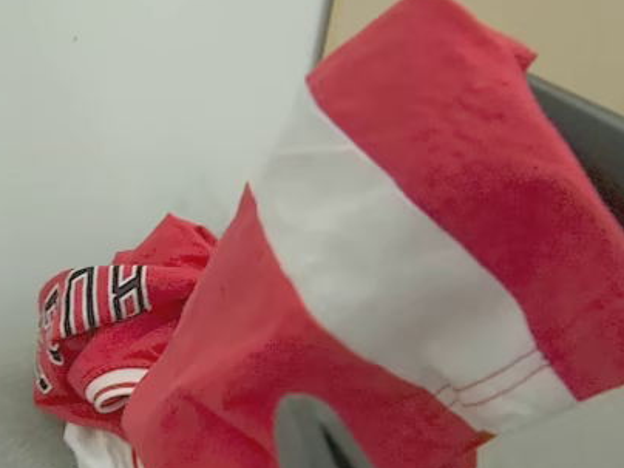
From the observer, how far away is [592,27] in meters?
1.53

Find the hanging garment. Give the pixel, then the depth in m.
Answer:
[417, 280], 0.209 m

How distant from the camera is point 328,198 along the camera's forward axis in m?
0.22

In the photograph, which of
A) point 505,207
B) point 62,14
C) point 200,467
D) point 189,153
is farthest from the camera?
point 189,153

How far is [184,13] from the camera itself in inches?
47.57

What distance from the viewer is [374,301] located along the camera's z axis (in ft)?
0.70

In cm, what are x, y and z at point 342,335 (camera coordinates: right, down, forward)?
(0.8, 2.8, 21.7)

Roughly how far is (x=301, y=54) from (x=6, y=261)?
0.97 meters

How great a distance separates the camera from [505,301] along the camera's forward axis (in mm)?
207

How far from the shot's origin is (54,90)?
938 mm

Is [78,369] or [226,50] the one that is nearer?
[78,369]

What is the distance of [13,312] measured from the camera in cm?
95.4

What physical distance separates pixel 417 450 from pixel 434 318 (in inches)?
1.60

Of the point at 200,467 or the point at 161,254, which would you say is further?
the point at 161,254

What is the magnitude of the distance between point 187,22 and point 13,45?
1.367 ft

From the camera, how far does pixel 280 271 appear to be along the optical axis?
0.23 metres

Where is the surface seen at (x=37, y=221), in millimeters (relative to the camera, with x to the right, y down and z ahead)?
(-356, -23, 965)

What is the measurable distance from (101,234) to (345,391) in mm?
959
